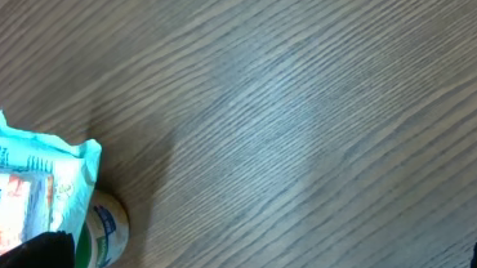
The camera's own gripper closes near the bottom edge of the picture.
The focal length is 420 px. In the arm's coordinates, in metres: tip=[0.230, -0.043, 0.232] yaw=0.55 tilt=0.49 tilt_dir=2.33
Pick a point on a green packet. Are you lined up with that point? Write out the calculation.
Green packet: pixel (17, 150)
Going straight down, the gripper lands at: (308, 162)
Offset right in the image ≈ -0.173 m
Offset up in the image ≈ 0.014 m
Image right, in the arm's axes = (cos(yaw), sin(yaw)) = (cos(0.55), sin(0.55)) = (0.853, 0.523)
Image up, in the arm's axes = (-sin(yaw), cos(yaw)) = (-0.523, 0.853)
Move = offset right · image right + offset up · image up = -0.173 · (0.853, 0.523) + 0.014 · (-0.523, 0.853) = (-0.155, -0.079) m
Target = tip + move = (0.230, -0.043) + (-0.155, -0.079) = (0.075, -0.122) m
Length of the move = √((-0.155)² + (-0.079)²) = 0.174 m
Lined up (within 0.02 m)? 0.174 ≥ 0.02, so no
